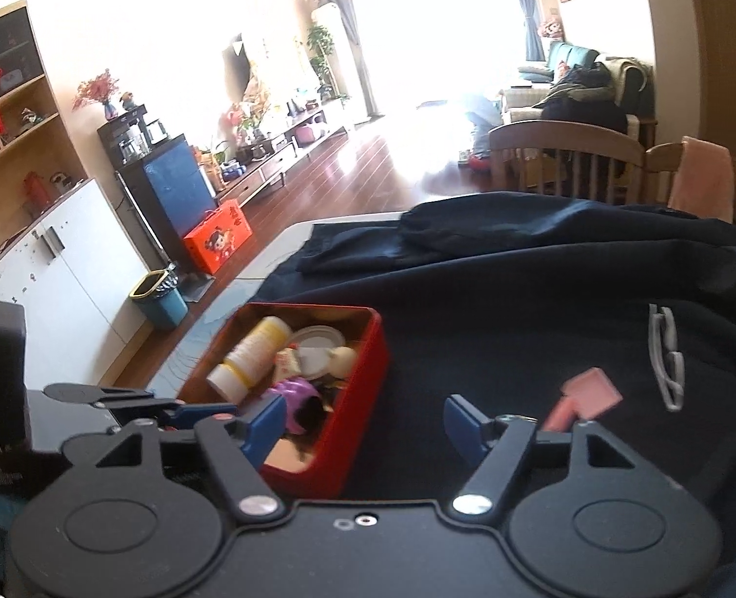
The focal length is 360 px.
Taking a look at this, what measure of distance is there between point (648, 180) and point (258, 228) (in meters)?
2.502

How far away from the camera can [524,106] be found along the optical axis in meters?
2.051

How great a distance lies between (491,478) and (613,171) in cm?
103.4

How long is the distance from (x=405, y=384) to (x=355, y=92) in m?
4.708

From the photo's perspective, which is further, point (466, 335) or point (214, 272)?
point (214, 272)

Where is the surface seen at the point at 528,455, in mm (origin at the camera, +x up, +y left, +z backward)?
(-36, -37, -73)

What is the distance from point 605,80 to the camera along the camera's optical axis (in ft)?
4.363

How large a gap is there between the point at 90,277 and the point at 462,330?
1979mm

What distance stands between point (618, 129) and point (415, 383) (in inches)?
71.43

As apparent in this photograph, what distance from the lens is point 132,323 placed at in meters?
1.816

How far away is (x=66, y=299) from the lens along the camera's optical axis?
1396 millimetres

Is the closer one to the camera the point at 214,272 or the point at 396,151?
the point at 214,272

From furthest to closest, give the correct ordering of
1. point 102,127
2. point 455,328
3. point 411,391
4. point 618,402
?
1. point 102,127
2. point 455,328
3. point 411,391
4. point 618,402

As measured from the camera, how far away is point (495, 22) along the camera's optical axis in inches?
128.85

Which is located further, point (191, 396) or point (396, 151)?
point (396, 151)

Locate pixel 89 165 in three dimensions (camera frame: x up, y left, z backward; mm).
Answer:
(865, 1734, -1671)

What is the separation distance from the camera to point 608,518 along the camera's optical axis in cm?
4.4

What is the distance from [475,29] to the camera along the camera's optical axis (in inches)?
134.06

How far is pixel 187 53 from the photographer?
7.301ft

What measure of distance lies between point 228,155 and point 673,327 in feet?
10.726

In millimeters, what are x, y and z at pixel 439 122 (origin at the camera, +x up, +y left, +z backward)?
(1639, -659, -3049)

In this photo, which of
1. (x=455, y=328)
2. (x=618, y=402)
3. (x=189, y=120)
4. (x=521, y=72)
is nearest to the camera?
(x=618, y=402)

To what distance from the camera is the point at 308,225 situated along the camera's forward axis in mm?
686
